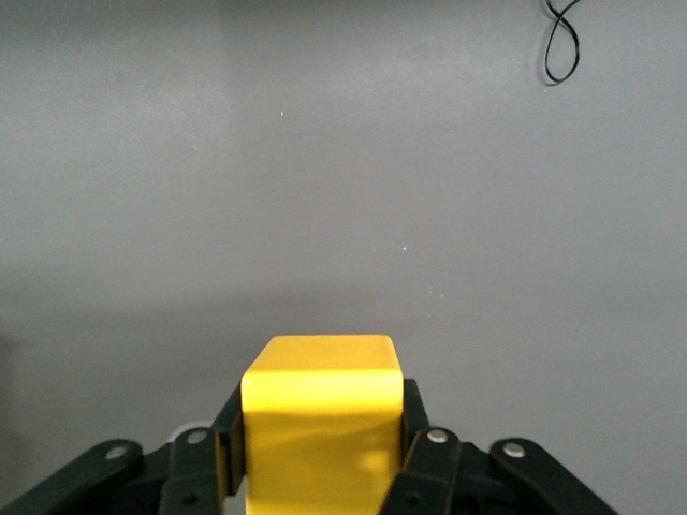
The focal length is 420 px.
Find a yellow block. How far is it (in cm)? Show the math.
Pixel: (320, 396)
Opposite edges: (245, 425), (399, 425)
Span in the image = 399 - 245 = 154 px
True span ≈ 4.7 cm
Distance = focal length · true span / span in the image = 420 · 4.7 / 154 = 12.8 cm
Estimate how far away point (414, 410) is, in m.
0.131
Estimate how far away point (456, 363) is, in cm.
59.0
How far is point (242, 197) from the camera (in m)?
0.544
